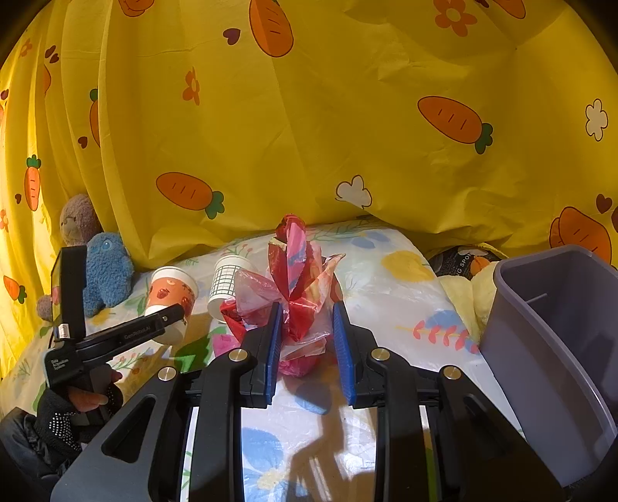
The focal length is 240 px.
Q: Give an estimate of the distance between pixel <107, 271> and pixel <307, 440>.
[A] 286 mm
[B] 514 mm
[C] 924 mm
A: [B] 514 mm
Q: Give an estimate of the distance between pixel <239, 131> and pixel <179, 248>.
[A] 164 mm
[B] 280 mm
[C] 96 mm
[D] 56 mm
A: [B] 280 mm
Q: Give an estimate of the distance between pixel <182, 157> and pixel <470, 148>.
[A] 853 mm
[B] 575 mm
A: [B] 575 mm
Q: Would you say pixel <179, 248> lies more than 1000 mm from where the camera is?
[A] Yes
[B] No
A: [B] No
